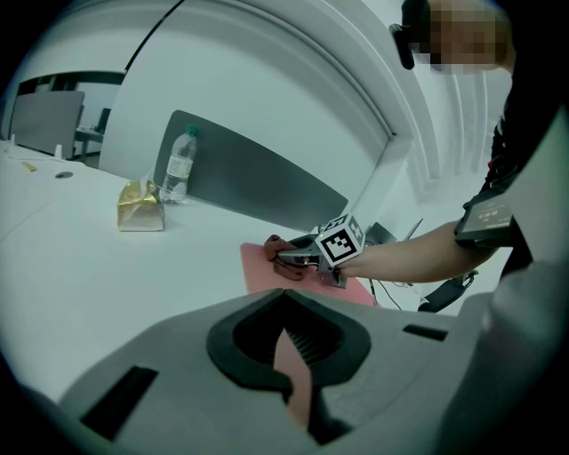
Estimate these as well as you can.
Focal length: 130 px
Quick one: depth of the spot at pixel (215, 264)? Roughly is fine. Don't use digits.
Two hundred thirty-three millimetres
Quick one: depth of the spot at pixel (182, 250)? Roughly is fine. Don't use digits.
Two hundred seventeen millimetres
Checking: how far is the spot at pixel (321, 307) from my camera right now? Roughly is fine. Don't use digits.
Seventy-five millimetres
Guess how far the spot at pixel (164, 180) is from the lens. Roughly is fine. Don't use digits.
Two hundred seventy-five millimetres
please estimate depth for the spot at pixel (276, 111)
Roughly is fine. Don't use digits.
Five hundred sixty-three millimetres
